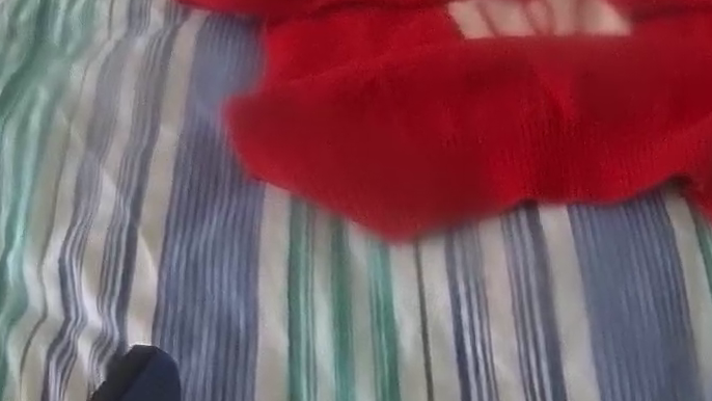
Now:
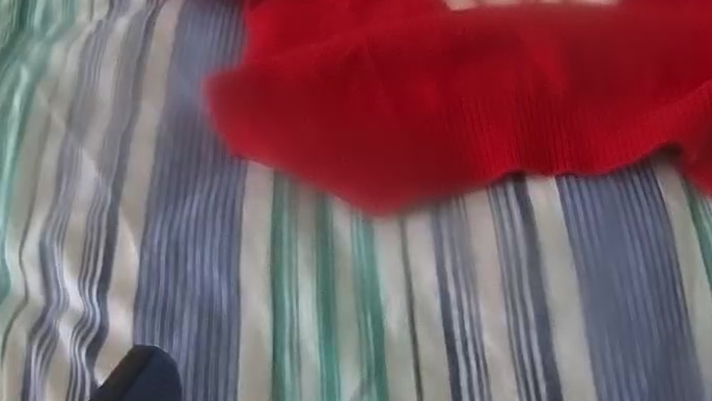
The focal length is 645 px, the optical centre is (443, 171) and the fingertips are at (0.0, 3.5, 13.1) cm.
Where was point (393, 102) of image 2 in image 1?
[409, 129]
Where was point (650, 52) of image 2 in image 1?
[661, 81]
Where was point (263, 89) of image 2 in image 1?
[280, 113]
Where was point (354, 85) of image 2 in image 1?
[371, 111]
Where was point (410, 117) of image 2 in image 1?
[426, 144]
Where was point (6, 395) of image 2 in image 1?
out of view
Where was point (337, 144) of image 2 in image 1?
[354, 169]
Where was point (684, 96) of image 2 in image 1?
[694, 125]
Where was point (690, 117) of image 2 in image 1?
[699, 147]
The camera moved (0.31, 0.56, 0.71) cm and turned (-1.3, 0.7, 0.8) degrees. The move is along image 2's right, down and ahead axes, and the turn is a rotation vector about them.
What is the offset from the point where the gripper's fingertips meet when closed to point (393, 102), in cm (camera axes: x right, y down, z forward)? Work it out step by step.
Match in image 1: (409, 129)
Lens distortion: small
With the camera's turn undone = (409, 129) rotated by (1.3, -0.7, -0.8) degrees = (400, 115)
Parallax in y = 115 − 102 = 13 px
Pixels from centre = 115 − 171 = -56 px
Depth = (focal length × move down − pixels from centre × move ahead) / parallax = (645 × 0.56 − (-56) × 0.71) / 13 = (361.2 − (-39.76)) / 13 = 400.96 / 13 = 30.8 cm
Right of the camera = (x − centre x) × depth / focal length = (393 − 443) × 30.8 / 645 = -2.4 cm
Down from the camera = (y − centre y) × depth / focal length = (102 − 171) × 30.8 / 645 = -3.3 cm
From the fingertips = (right, down, depth) − fingertips = (-2.4, -3.3, 30.8) − (0.0, 3.5, 13.1) = (-2.4, -6.8, 17.7) cm
Would the fingertips close on that exact spot? no
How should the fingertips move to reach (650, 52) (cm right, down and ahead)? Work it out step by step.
Match in image 1: (661, 81)
Lens distortion: too large to triangulate
Depth by eye ≈ 32.9 cm
Right of the camera ≈ 11.1 cm
Down from the camera ≈ -6.3 cm
From the fingertips = (right, down, depth) − fingertips = (11.1, -6.3, 32.9) − (0.0, 3.5, 13.1) = (11.1, -9.8, 19.8) cm
Would the fingertips close on that exact spot? no
